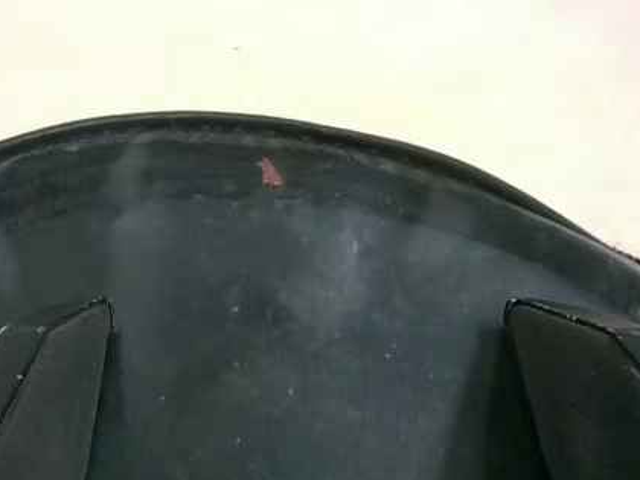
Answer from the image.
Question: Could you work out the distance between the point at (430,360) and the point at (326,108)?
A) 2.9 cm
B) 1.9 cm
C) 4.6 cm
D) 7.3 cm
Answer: D

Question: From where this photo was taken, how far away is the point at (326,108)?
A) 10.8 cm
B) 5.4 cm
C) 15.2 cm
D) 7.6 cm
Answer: C

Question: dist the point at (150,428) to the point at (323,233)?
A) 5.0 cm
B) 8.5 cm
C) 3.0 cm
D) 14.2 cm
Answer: A

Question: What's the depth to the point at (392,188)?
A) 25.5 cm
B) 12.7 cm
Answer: B

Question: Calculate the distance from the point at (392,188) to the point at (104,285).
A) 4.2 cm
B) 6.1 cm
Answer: B

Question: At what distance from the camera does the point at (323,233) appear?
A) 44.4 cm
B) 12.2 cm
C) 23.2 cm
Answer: B

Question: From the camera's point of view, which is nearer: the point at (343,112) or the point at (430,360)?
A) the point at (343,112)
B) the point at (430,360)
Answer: B

